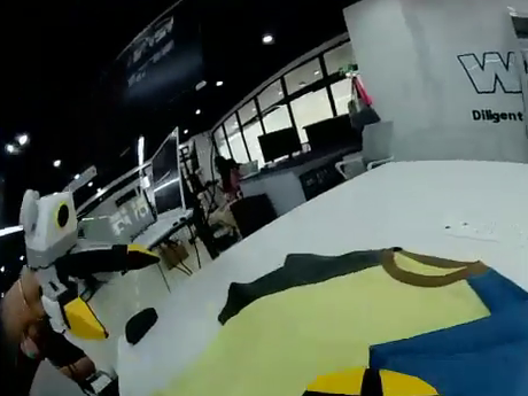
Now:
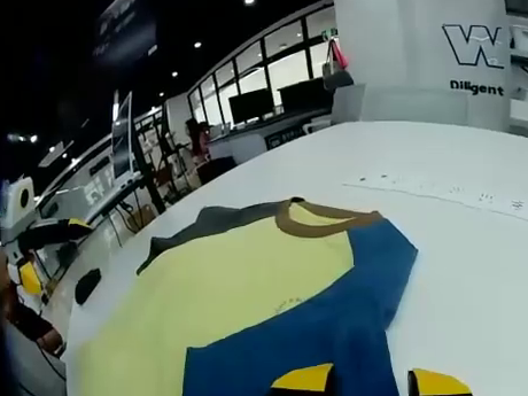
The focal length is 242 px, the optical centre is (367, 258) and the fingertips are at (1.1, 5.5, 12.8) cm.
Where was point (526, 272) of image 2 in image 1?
out of view
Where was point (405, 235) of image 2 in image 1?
[513, 283]
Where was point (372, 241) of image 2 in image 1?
[494, 290]
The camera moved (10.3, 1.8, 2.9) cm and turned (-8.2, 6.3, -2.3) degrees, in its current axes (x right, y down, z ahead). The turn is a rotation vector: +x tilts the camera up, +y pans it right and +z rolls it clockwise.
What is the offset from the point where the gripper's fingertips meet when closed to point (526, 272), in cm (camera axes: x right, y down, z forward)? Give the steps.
Match in image 1: out of view, so can't triangulate
Estimated depth ≈ 18.2 cm
Right of the camera ≈ 14.1 cm
Down from the camera ≈ 1.2 cm
Offset = (right, down, depth) - fingertips = (14.1, 1.2, 18.2) - (1.1, 5.5, 12.8) = (13.0, -4.3, 5.4) cm
If I closed now, would that point be between the fingertips? no
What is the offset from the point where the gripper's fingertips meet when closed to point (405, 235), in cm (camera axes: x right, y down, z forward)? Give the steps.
Match in image 1: (513, 283)
Lens distortion: too large to triangulate
Estimated depth ≈ 24.0 cm
Right of the camera = (x - centre x) * depth / focal length = (405 - 367) * 24.0 / 242 = 3.8 cm
Down from the camera = (y - centre y) * depth / focal length = (235 - 258) * 24.0 / 242 = -2.3 cm
Offset = (right, down, depth) - fingertips = (3.8, -2.3, 24.0) - (1.1, 5.5, 12.8) = (2.7, -7.8, 11.2) cm
If I closed now, would that point be between the fingertips? no
